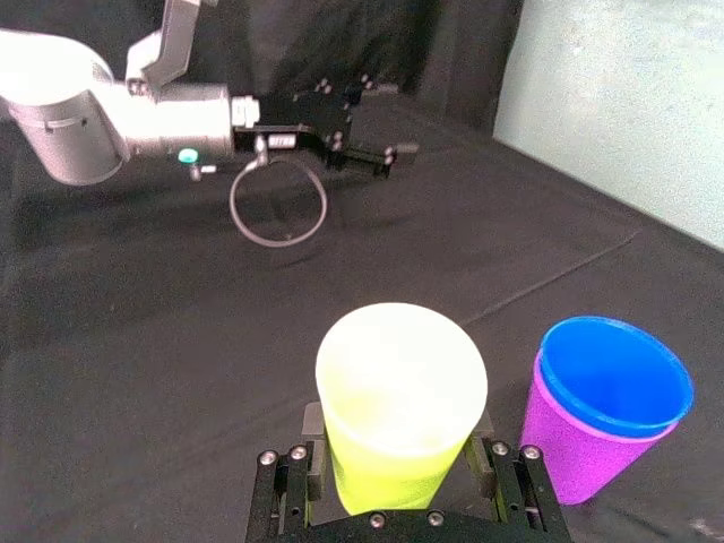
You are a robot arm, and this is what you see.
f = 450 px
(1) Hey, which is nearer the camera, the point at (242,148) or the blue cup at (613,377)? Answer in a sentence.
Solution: When the point at (242,148) and the blue cup at (613,377) are compared by distance to the camera, the closer is the blue cup at (613,377).
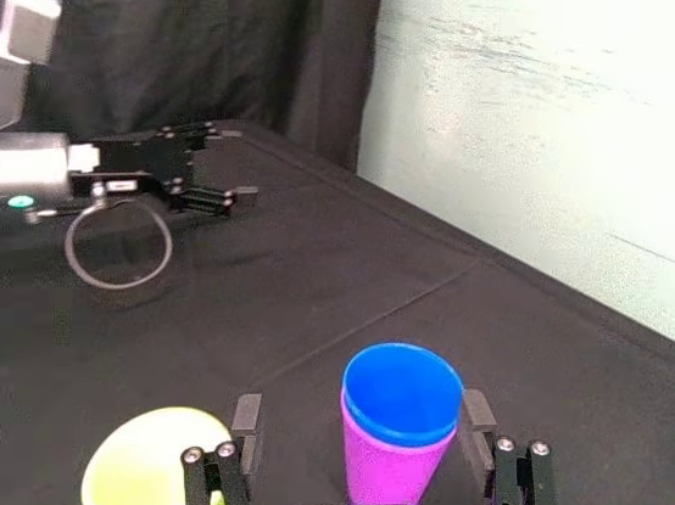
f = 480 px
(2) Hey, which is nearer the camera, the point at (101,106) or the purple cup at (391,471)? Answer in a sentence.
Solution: When the point at (101,106) and the purple cup at (391,471) are compared by distance to the camera, the closer is the purple cup at (391,471).
